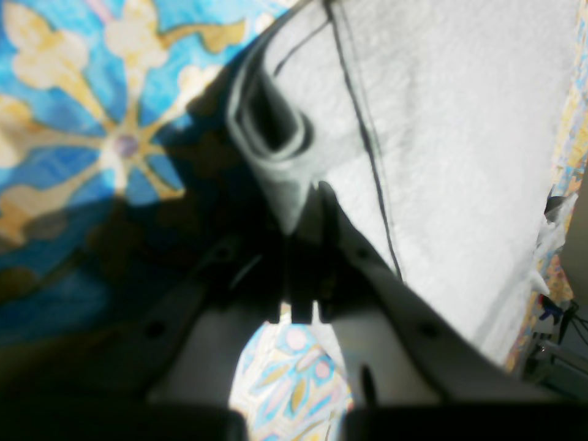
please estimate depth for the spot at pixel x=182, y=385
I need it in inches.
2.4
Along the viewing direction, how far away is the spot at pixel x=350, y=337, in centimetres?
9.2
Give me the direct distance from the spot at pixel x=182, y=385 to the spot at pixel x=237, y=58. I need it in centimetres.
8.5
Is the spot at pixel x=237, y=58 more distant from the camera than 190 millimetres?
Nope
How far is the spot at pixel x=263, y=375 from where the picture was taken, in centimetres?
13.6
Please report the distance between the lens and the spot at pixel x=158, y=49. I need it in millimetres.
82
